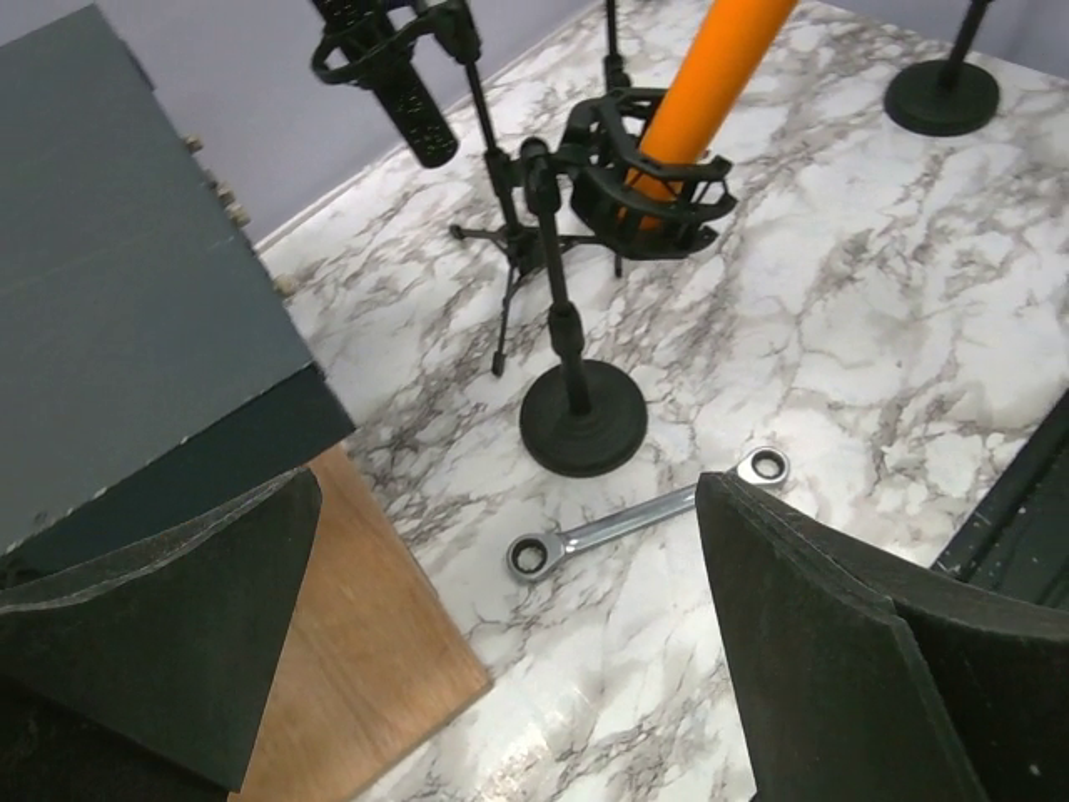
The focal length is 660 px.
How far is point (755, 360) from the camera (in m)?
0.572
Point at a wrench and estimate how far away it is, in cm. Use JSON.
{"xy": [531, 555], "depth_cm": 51.4}
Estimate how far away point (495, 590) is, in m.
0.507
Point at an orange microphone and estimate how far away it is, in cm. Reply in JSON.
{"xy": [737, 34], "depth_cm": 29.6}
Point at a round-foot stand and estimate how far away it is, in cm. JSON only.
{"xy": [580, 446], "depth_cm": 54.1}
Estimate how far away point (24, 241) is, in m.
0.304
